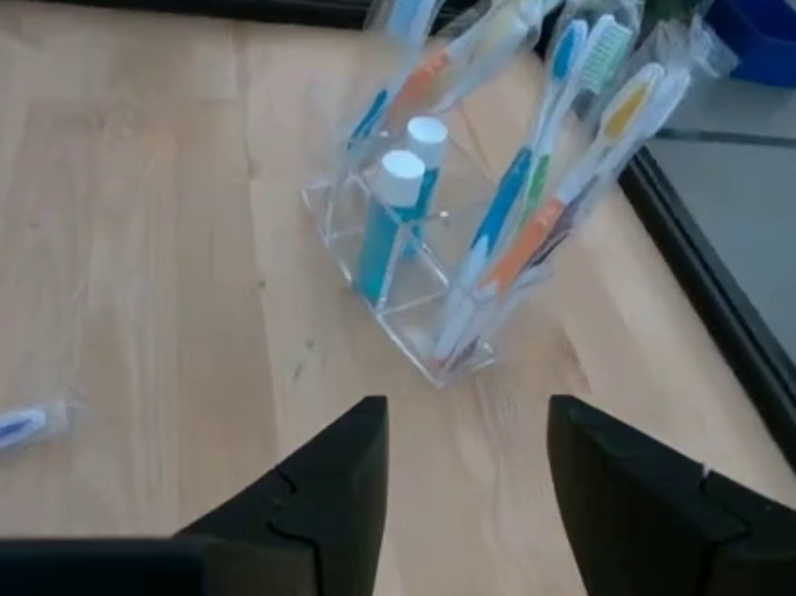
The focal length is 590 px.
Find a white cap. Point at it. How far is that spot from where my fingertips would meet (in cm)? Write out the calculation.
Where the fingertips would meet: at (466, 419), depth ≈ 10.9 cm
White cap: at (397, 176), depth ≈ 29.6 cm
Forward = object depth - fingertip depth = 29.6 - 10.9 = 18.7 cm
Right of the fingertips ≈ -1.7 cm
Down from the fingertips ≈ -8.9 cm
Distance = √(forward² + right² + down²) = √(18.7² + (-1.7)² + (-8.9)²) = 20.8 cm
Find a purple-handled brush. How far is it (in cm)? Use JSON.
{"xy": [13, 426], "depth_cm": 27.1}
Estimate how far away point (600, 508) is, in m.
0.083
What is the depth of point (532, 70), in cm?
58.4
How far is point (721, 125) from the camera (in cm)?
239.7
